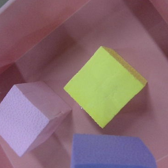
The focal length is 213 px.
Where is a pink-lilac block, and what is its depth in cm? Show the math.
Location: (28, 117)
Endpoints: (5, 141), (50, 89)
Span in pixels = sqrt((50 - 5)**2 + (141 - 89)**2) = 69 px
Physical span ~ 8.4 cm
Distance from the camera = focal length * physical span / span in pixels = 213 * 8.4 / 69 = 25.9 cm
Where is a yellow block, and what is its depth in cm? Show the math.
Location: (104, 85)
Endpoints: (84, 64), (125, 105)
Span in pixels = sqrt((125 - 84)**2 + (105 - 64)**2) = 58 px
Physical span ~ 5.9 cm
Distance from the camera = focal length * physical span / span in pixels = 213 * 5.9 / 58 = 21.7 cm
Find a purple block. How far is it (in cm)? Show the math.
Location: (113, 154)
Endpoints: (71, 155), (152, 155)
Span in pixels = 152 - 71 = 81 px
Physical span ~ 4.5 cm
Distance from the camera = focal length * physical span / span in pixels = 213 * 4.5 / 81 = 11.8 cm
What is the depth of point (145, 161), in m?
0.112
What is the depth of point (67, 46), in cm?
29.6
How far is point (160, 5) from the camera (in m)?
0.235
